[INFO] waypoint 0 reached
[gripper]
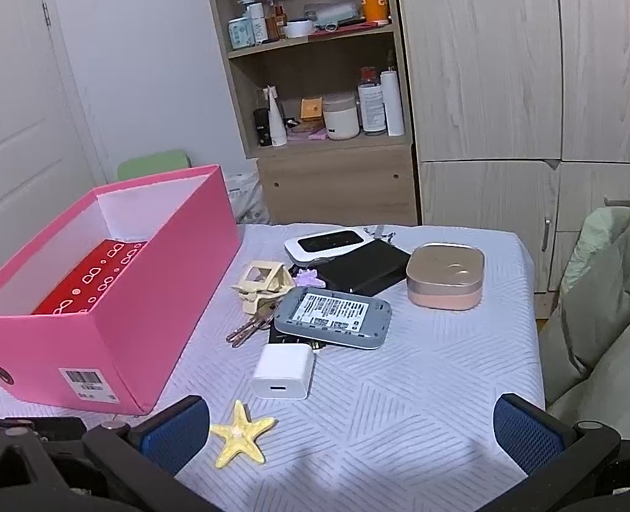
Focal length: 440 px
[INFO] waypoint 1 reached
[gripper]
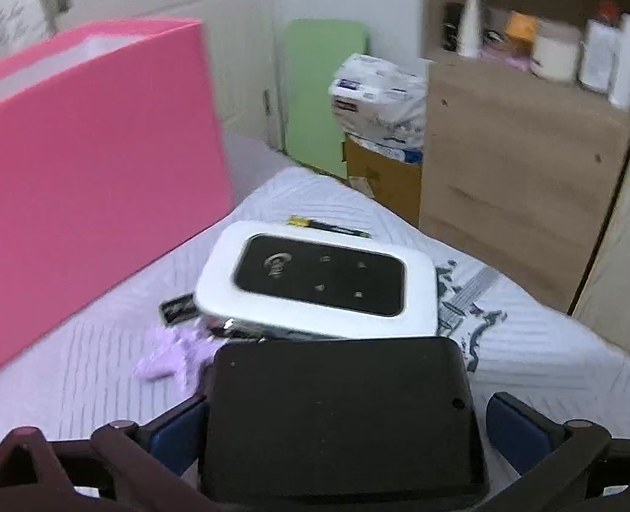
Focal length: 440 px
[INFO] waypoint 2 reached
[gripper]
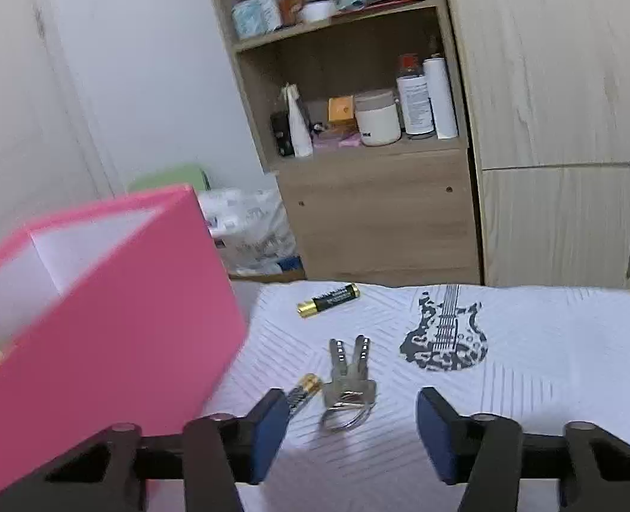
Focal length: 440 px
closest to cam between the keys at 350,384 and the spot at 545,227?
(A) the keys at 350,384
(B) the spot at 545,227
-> (A) the keys at 350,384
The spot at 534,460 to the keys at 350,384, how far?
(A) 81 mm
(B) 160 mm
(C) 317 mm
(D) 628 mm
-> (B) 160 mm
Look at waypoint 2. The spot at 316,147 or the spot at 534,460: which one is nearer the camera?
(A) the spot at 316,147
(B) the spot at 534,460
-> (B) the spot at 534,460
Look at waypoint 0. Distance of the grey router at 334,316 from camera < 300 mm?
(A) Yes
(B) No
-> (B) No
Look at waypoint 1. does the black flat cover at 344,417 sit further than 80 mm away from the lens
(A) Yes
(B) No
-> (A) Yes
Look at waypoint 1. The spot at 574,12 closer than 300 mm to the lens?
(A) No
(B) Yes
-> (A) No
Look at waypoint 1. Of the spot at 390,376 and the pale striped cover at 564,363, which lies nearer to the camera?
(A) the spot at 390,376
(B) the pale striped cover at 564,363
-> (A) the spot at 390,376
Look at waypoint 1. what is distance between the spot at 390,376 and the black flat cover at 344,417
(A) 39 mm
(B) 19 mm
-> (B) 19 mm
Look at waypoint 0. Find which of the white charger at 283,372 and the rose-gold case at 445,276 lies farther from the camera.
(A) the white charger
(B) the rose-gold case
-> (B) the rose-gold case
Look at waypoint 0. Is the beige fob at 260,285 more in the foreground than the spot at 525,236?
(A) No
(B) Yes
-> (B) Yes
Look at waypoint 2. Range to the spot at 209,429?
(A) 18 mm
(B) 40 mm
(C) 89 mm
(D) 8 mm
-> (C) 89 mm
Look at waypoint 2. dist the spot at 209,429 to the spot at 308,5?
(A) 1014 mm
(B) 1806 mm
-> (A) 1014 mm
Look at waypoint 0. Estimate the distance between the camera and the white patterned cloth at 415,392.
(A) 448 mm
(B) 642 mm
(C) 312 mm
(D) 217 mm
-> (C) 312 mm
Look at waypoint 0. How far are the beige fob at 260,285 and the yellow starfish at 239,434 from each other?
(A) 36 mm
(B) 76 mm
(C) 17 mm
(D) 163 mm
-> (D) 163 mm
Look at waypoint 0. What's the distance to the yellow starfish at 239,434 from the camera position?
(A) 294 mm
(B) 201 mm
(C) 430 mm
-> (A) 294 mm
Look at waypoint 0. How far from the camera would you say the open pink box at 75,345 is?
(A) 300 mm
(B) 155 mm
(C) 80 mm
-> (A) 300 mm
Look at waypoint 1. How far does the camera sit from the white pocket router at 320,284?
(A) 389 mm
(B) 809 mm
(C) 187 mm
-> (C) 187 mm
